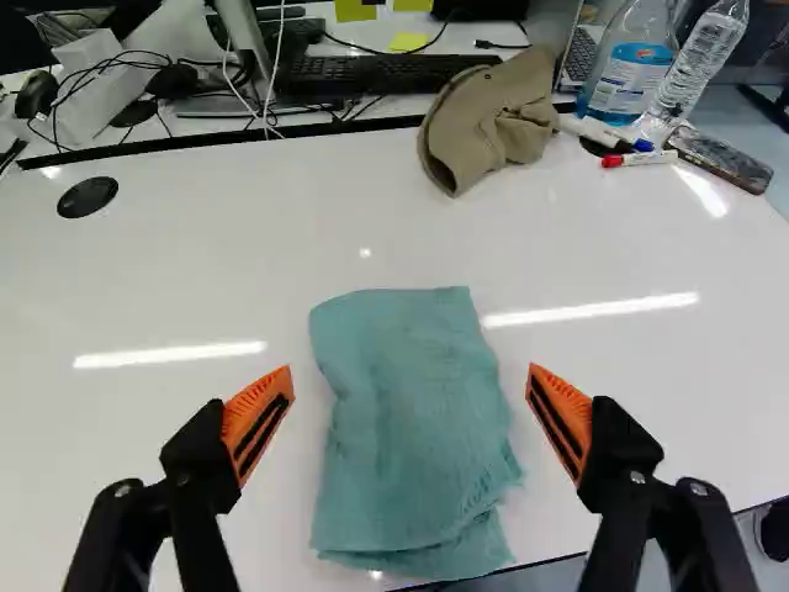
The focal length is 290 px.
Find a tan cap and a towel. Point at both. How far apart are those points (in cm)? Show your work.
Tan cap: at (491, 120), depth ≈ 44.9 cm
Towel: at (413, 431), depth ≈ 24.5 cm
Difference across the image ≈ 41.1 cm
Depth difference = 44.9 - 24.5 = 20.4 cm
Straight-line distance = √(difference across the image² + depth difference²) = √(41.1² + 20.4²) = 45.9 cm
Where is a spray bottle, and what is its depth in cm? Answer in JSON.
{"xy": [629, 61], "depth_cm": 43.0}
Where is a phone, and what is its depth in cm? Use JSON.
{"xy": [719, 160], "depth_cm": 45.0}
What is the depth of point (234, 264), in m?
0.365
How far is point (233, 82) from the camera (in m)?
0.478
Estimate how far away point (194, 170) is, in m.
0.447
